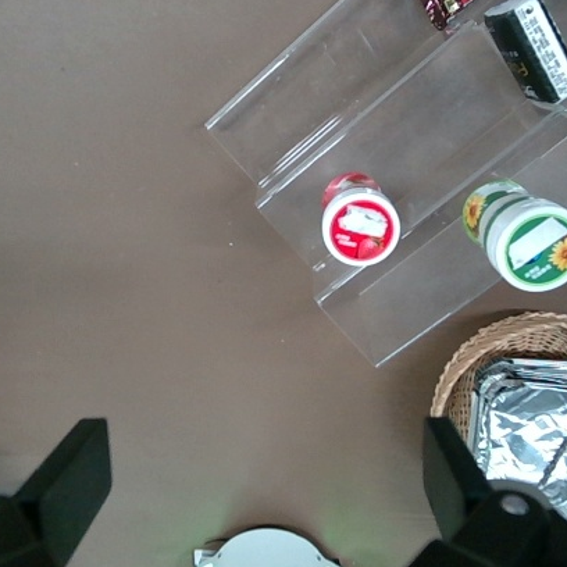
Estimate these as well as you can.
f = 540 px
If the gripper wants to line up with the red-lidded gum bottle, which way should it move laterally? right
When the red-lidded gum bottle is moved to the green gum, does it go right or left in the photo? right
